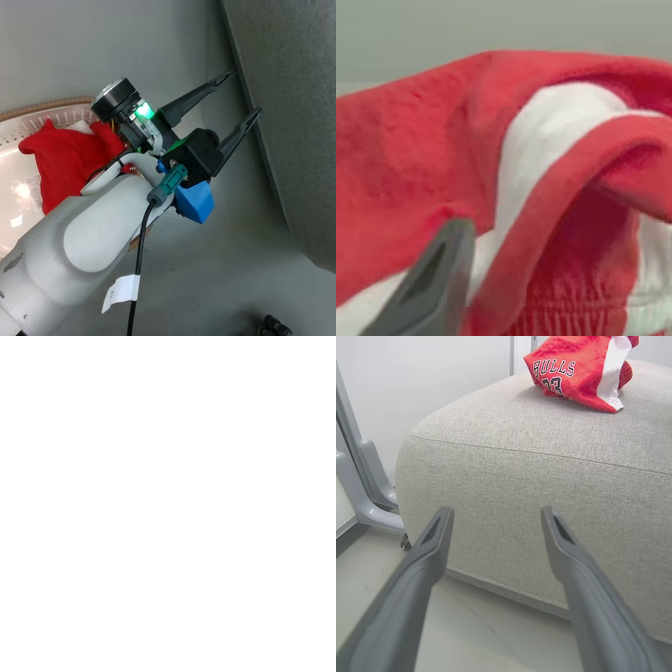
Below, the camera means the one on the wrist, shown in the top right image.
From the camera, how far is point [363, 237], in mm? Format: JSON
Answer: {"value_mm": 153}
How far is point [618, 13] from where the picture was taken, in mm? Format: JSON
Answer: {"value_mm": 812}
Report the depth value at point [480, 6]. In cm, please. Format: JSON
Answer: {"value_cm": 69.4}
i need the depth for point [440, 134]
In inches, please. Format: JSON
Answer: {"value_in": 6.9}
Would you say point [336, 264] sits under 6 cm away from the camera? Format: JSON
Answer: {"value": false}
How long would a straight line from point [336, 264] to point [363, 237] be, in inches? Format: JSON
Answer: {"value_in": 0.4}
